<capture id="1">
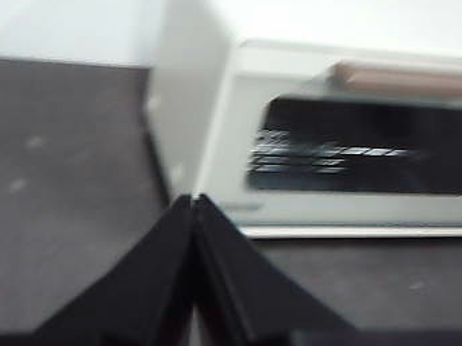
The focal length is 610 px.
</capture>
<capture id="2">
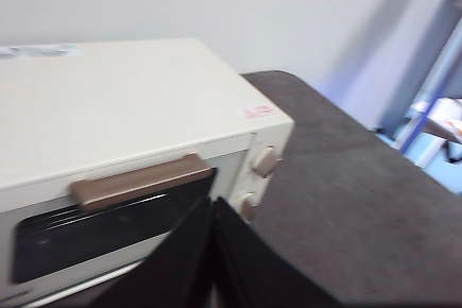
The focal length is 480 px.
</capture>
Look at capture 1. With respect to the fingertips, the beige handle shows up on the right side of the frame.
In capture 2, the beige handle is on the left.
